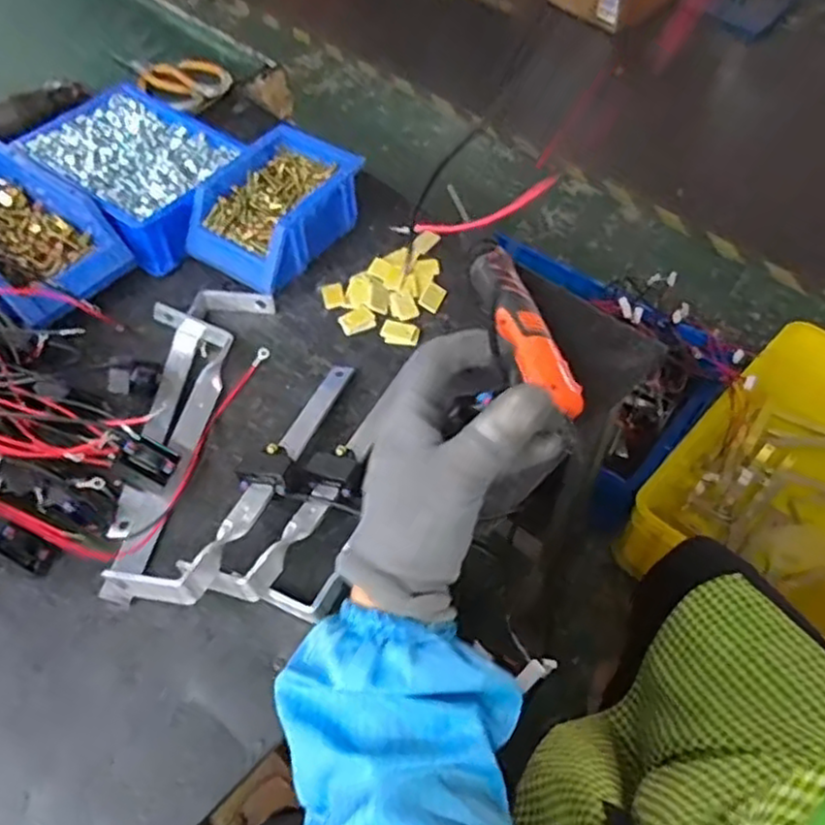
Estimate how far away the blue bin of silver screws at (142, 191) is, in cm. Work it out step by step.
Edge pixels: (35, 130), (179, 266)
True span ≈ 19.9 cm
Span in the image = √((179 − 35)² + (266 − 130)²) = 198 px
Focal length ≈ 700 px
Depth = focal length × true span ÷ span in the image = 700 × 19.9 ÷ 198 = 70.4 cm
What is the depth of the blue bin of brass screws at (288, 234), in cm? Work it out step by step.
Edge pixels: (210, 268), (345, 150)
True span ≈ 17.1 cm
Span in the image = √((345 − 210)² + (268 − 150)²) = 179 px
Depth = focal length × true span ÷ span in the image = 700 × 17.1 ÷ 179 = 66.9 cm
